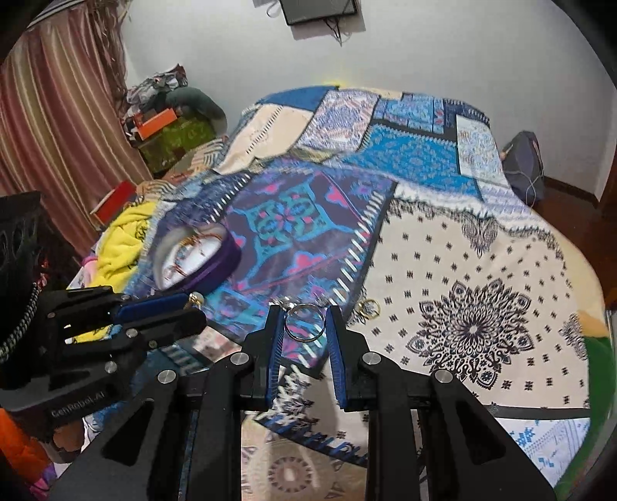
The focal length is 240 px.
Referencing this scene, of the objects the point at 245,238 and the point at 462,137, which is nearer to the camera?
the point at 245,238

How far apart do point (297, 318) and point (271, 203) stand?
0.488 feet

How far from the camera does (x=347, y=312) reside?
198mm

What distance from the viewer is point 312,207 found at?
10.13 inches

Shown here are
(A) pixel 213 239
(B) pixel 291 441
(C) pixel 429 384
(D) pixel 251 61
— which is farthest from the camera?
(D) pixel 251 61

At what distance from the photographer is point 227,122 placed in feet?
5.067

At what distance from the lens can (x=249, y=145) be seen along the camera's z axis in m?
0.561

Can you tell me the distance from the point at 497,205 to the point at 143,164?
204.2cm

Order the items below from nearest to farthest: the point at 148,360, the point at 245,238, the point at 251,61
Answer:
the point at 148,360 < the point at 245,238 < the point at 251,61

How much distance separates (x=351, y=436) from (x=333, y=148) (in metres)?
0.516

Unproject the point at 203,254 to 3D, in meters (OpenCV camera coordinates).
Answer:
(-0.102, 0.000, 0.235)

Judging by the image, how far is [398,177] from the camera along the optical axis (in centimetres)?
33.8

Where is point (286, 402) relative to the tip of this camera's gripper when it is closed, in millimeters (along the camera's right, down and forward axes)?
(-11, 68, 15)

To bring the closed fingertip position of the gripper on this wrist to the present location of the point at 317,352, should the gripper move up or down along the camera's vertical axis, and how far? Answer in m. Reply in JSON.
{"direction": "down", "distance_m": 0.039}

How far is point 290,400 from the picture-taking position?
145mm

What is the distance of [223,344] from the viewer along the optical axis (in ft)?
0.624

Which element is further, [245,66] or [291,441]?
[245,66]

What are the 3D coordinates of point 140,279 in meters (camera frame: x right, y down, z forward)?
(-0.227, 0.034, 0.282)

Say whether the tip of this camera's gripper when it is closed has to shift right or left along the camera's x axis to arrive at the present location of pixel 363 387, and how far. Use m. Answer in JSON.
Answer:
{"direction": "right", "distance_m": 0.019}

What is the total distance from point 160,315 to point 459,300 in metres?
0.232

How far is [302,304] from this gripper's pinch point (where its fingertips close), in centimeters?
8.1

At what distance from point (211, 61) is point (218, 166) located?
4.360ft

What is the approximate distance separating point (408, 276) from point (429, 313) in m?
0.040

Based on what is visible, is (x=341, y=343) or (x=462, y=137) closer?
(x=341, y=343)

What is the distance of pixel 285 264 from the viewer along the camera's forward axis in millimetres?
233

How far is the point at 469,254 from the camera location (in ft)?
0.618

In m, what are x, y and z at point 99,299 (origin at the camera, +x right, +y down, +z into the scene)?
(-0.153, 0.034, 0.130)
